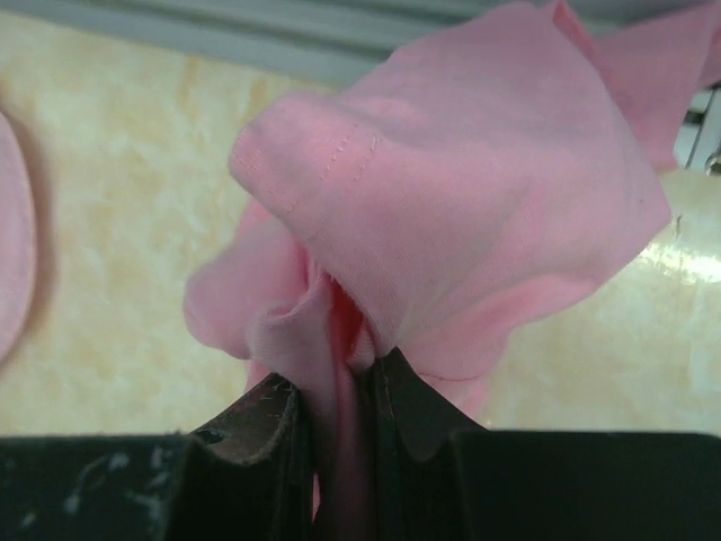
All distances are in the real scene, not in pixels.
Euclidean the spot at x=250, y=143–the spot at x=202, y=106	22.1 centimetres.
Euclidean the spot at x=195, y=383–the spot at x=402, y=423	24.8 centimetres.
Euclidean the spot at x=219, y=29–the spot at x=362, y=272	25.4 centimetres.
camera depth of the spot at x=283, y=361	10.4 centimetres.
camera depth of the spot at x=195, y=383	29.8 centimetres.
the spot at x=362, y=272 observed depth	11.1 centimetres.
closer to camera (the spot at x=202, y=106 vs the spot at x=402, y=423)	The spot at x=402, y=423.
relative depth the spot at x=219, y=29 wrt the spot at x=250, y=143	19.4 centimetres.
